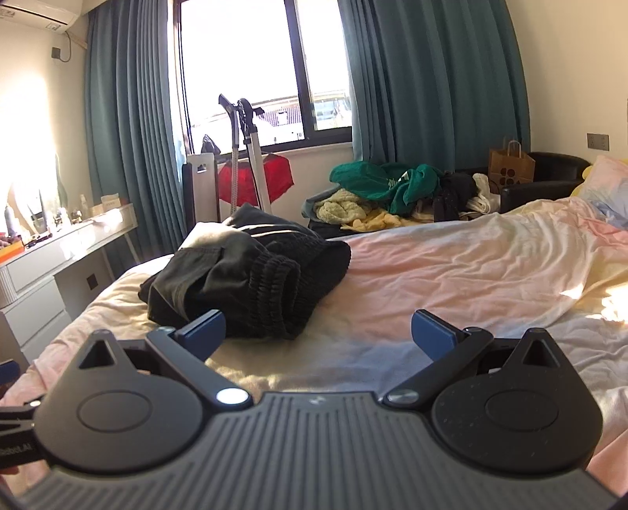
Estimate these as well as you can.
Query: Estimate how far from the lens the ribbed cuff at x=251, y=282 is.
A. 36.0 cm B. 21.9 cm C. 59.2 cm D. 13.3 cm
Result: A
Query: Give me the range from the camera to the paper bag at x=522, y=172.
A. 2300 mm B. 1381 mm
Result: B
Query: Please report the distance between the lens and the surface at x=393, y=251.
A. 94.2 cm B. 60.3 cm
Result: B
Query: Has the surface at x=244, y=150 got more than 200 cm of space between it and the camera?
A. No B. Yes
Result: A
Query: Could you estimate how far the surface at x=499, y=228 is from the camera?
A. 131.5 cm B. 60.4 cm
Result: B
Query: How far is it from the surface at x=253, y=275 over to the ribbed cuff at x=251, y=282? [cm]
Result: 0.9 cm
